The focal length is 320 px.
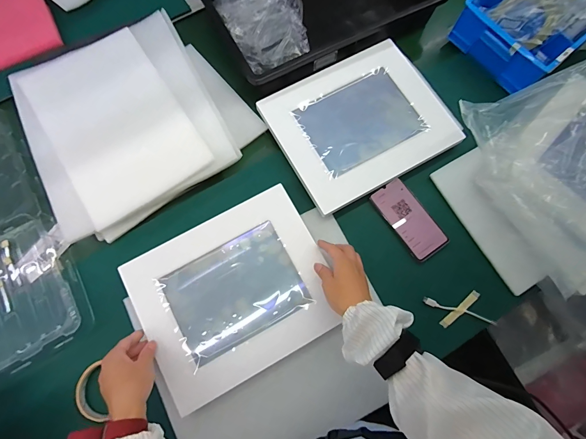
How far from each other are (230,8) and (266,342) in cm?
63.1

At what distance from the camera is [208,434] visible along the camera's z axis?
1.570ft

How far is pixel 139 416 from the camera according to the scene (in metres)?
0.39

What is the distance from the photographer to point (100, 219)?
535 millimetres

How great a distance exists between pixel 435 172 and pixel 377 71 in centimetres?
22.4

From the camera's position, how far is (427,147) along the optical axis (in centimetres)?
56.9

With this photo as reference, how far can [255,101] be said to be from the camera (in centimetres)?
60.3

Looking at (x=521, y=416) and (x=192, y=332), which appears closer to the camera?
(x=521, y=416)

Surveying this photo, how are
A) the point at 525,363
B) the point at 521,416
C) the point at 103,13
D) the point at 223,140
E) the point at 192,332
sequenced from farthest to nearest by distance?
the point at 525,363 → the point at 103,13 → the point at 223,140 → the point at 192,332 → the point at 521,416

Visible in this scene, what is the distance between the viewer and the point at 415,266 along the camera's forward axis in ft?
1.83

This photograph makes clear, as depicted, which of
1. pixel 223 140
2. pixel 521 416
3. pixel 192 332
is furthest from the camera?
pixel 223 140

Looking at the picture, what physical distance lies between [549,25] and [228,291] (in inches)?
29.59

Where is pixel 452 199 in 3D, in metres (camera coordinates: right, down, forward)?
(0.304, -0.038, 0.610)

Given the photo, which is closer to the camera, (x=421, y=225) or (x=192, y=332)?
(x=192, y=332)

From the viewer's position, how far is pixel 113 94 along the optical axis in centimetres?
57.3

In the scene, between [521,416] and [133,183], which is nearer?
[521,416]

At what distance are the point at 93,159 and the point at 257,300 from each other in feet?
1.23

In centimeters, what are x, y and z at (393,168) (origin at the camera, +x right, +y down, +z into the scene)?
(17.6, -9.0, 56.2)

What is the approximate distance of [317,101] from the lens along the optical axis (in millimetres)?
610

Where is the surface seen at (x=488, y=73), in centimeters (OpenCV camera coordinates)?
(39.4, -29.5, 64.5)

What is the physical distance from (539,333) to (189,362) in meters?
1.06

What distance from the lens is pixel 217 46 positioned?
2.093ft

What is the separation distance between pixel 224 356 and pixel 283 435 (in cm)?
14.7
